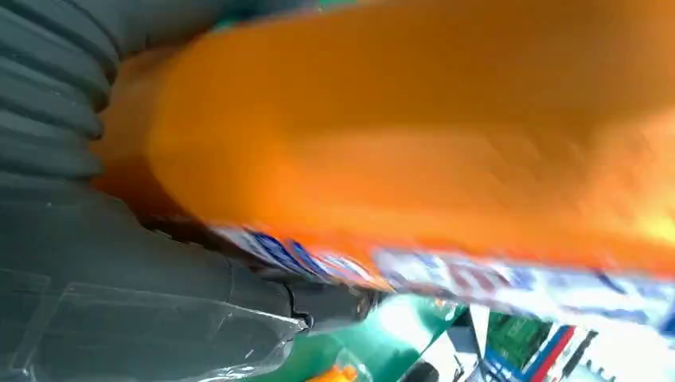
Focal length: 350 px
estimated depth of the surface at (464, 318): 78.5 centimeters
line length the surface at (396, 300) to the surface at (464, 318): 32.5 centimeters
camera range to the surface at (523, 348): 219.9 centimeters
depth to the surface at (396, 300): 55.3 centimeters
